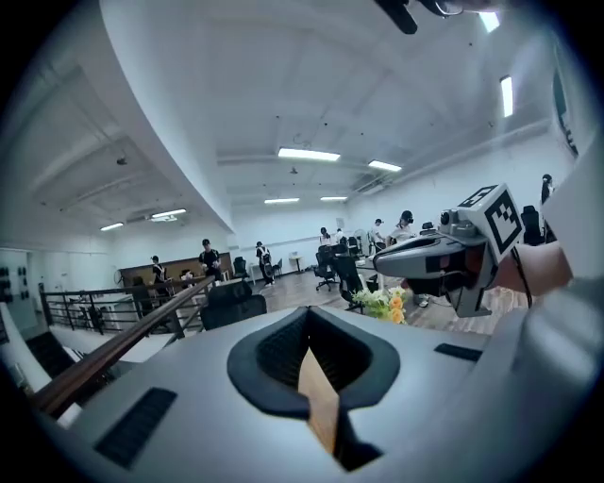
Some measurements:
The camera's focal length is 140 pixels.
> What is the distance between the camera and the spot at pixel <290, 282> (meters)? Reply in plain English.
The range from the camera to the spot at pixel <290, 282> is 4.860m.
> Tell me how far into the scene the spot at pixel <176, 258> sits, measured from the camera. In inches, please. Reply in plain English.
From where the picture was taken, the spot at pixel <176, 258> is about 176.1in away.
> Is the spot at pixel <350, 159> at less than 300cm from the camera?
no
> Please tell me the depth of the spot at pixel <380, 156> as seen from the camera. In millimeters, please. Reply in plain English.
Looking through the camera, the spot at pixel <380, 156> is about 3838mm away.
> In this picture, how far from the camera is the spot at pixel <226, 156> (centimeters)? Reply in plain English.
The spot at pixel <226, 156> is at a depth of 279.0cm.
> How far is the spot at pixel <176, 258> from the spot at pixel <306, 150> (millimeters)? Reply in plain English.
Between the spot at pixel <176, 258> and the spot at pixel <306, 150>, the distance is 5972mm.
